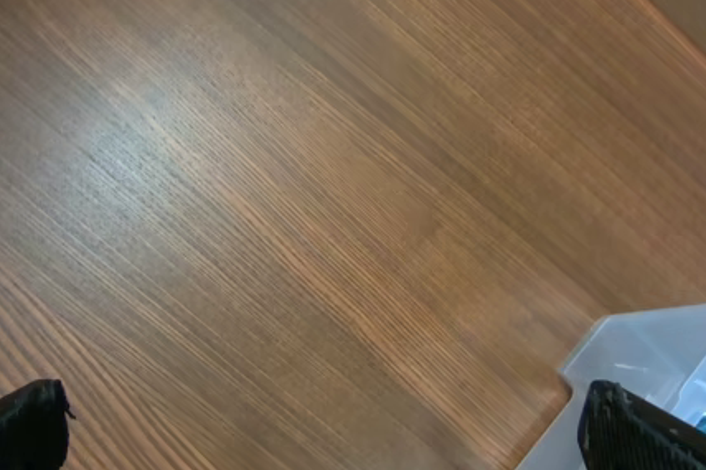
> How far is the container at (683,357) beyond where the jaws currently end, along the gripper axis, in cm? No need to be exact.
Around 15 centimetres
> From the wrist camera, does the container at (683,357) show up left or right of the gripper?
Right
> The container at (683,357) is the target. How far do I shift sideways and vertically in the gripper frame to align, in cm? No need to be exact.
Right by 19 centimetres, down by 12 centimetres
